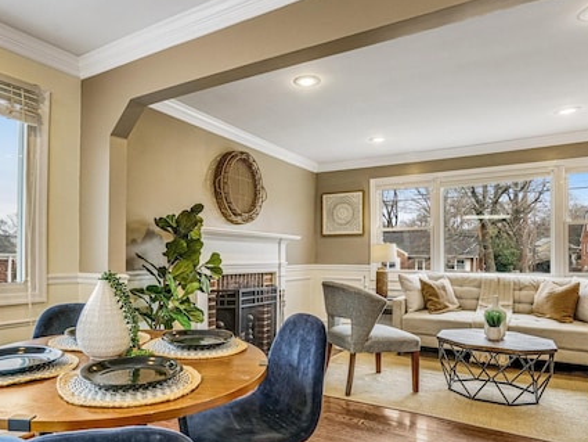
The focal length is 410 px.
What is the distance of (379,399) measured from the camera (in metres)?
3.24

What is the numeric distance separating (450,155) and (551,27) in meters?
2.88

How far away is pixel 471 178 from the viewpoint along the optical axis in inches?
212

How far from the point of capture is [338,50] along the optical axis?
2076mm

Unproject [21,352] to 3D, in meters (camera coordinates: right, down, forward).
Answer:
(-1.03, 0.50, 1.41)

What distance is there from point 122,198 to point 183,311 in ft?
2.92

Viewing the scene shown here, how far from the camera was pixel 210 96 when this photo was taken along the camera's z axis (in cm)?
343

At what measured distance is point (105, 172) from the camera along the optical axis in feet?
8.74

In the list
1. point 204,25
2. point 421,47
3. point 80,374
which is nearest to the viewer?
point 80,374

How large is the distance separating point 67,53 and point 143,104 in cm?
64

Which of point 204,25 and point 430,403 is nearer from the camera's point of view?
point 204,25

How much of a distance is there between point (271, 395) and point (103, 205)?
1.73 m

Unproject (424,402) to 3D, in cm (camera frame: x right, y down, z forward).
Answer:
(98, 140, 321)

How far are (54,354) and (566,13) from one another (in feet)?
10.0

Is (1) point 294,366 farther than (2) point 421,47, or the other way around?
(2) point 421,47

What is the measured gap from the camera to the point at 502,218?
529cm

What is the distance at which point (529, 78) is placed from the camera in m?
3.38

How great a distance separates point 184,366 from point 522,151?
4.99 meters

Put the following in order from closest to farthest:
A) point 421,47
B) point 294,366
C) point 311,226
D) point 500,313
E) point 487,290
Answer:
point 294,366
point 421,47
point 500,313
point 487,290
point 311,226

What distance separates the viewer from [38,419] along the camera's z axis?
0.90m

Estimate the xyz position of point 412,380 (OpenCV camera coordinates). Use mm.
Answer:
(965, 1326, 3473)

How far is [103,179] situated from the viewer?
8.76 ft

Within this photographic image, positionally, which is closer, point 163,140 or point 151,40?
point 151,40
